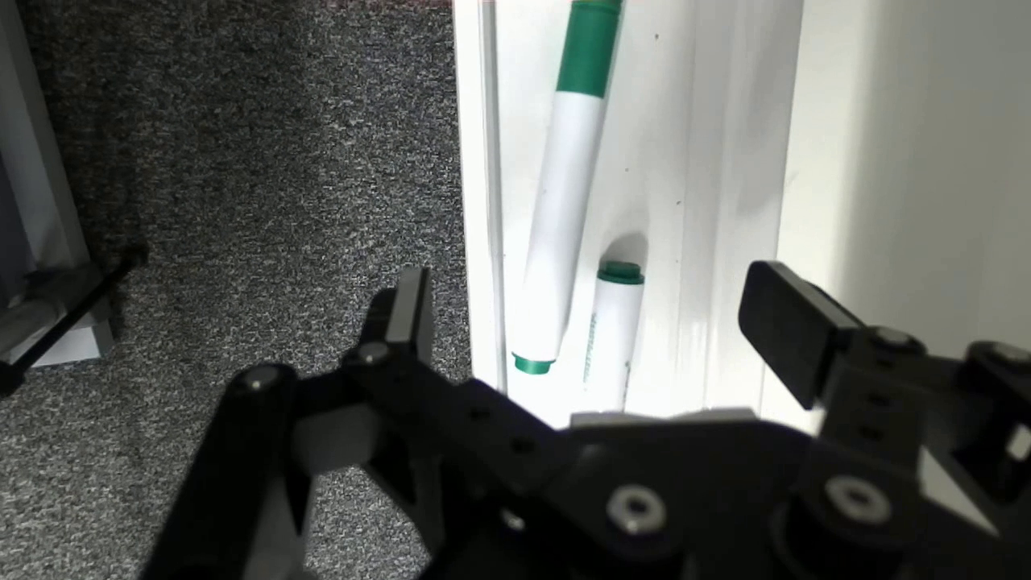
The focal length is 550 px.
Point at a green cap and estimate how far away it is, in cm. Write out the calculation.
Location: (621, 272)
Opposite edges: (599, 270), (641, 275)
Size in the image = √((641 − 599)² + (275 − 270)²) = 42 px
Real size ≈ 1.5 cm
Distance from the camera = focal length × real size ÷ size in the image = 550 × 1.5 ÷ 42 = 19.6 cm
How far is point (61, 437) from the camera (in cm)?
78.7
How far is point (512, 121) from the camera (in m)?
0.185
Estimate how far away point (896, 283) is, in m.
0.439
